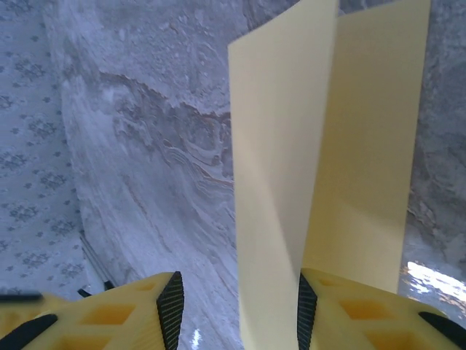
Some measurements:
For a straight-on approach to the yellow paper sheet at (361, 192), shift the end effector 0.050 m right and 0.018 m up.
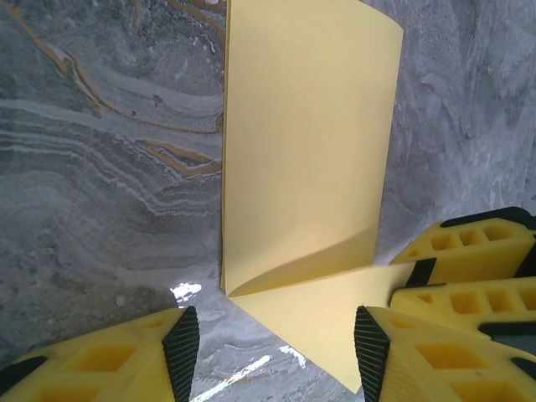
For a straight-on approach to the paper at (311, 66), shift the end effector 0.012 m right and 0.065 m up.
